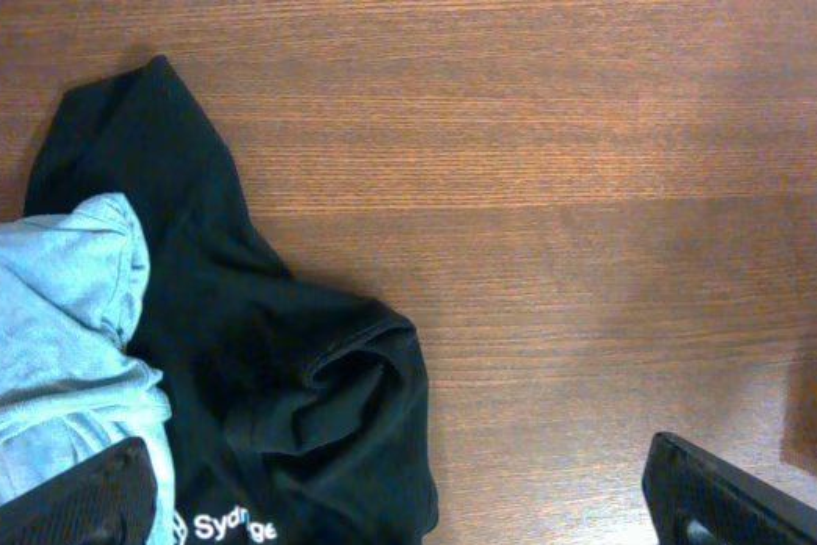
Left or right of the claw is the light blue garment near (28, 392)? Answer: Left
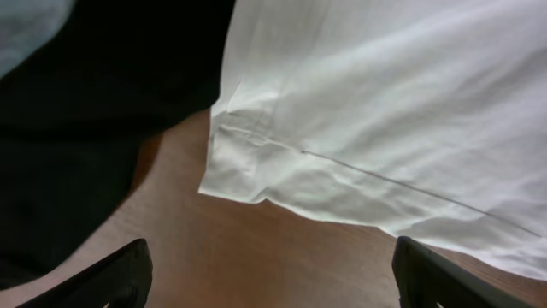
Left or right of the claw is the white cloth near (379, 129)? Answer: Right
